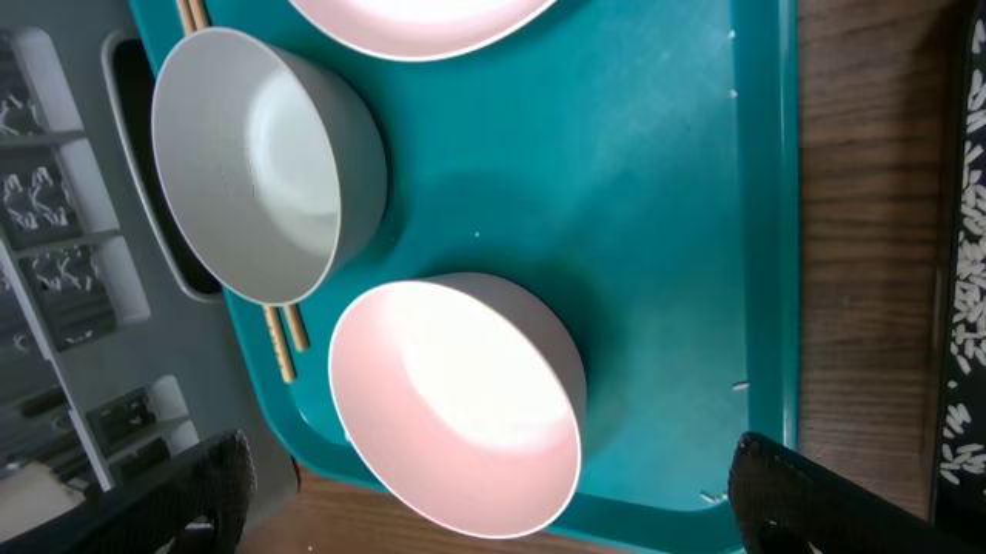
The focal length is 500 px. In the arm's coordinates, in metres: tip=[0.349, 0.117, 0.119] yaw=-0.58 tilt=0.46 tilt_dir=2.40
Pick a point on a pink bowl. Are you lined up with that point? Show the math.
Pink bowl: at (456, 377)
Spot straight below the gripper: (626, 267)
Gap right in the image: about -0.079 m
Gap up in the image: about -0.072 m
Image right, in the arm's axes = (cos(yaw), sin(yaw)) = (cos(-0.58), sin(-0.58)) = (0.836, -0.548)
Image up, in the arm's axes = (-sin(yaw), cos(yaw)) = (0.548, 0.836)
Move = gap right * image right + gap up * image up = -0.079 * (0.836, -0.548) + (-0.072) * (0.548, 0.836) = (-0.105, -0.017) m
Target = tip + move = (0.349, 0.117) + (-0.105, -0.017) = (0.244, 0.100) m
Distance to move = sqrt((-0.105)^2 + (-0.017)^2) = 0.106 m
Lined up (within 0.02 m)? 0.106 >= 0.02, so no
